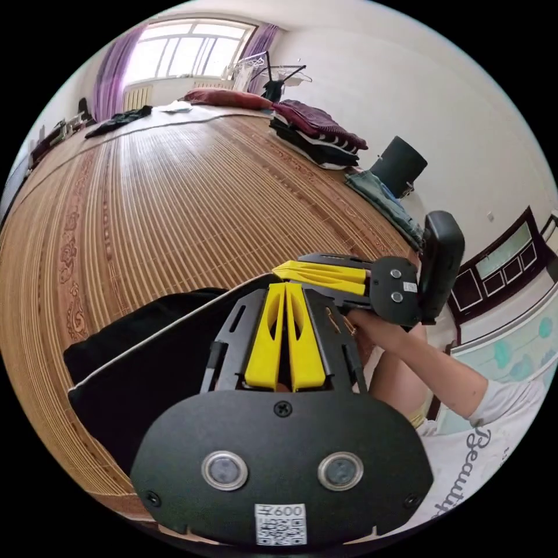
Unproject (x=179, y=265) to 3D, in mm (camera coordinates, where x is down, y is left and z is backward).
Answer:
(-43, 220, -307)

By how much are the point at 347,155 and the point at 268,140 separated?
494 mm

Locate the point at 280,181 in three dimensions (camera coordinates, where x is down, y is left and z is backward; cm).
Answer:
(-40.0, 0.9, -56.1)

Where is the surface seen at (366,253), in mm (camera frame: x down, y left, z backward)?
(-117, -302, -541)

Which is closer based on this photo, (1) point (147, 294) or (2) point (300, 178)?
(1) point (147, 294)

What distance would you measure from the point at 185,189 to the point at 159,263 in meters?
0.27

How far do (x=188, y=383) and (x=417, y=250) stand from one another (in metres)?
1.08

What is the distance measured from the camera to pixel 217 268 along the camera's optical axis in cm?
33.9

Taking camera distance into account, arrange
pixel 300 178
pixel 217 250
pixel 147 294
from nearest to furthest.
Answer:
pixel 147 294
pixel 217 250
pixel 300 178

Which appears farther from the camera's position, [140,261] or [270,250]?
[270,250]

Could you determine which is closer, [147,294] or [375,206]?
[147,294]

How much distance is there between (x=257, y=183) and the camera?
0.51 m

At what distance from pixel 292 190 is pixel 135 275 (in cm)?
56.4

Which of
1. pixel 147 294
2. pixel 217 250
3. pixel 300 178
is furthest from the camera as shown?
pixel 300 178

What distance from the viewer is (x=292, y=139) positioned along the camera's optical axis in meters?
0.68

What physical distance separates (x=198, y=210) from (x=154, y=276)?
21.7 cm

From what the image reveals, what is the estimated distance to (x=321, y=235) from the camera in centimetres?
50.5

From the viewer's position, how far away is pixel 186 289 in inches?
11.55

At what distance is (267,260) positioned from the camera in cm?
39.3

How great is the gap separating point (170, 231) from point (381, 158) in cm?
306.5

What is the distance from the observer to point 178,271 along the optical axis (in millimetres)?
301

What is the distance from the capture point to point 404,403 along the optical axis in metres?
0.38

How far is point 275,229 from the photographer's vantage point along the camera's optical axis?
447 mm
